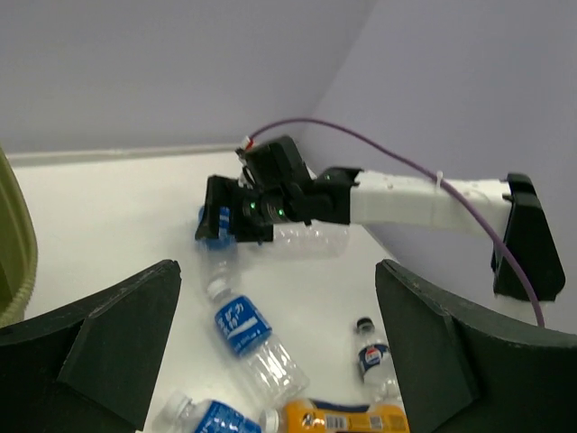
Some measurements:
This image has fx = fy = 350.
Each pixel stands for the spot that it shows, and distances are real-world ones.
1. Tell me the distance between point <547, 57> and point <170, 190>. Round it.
Approximately 30 inches.
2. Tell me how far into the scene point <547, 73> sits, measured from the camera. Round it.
Approximately 26 inches.
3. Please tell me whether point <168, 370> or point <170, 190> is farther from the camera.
Point <170, 190>.
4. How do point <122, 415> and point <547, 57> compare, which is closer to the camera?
Point <122, 415>.
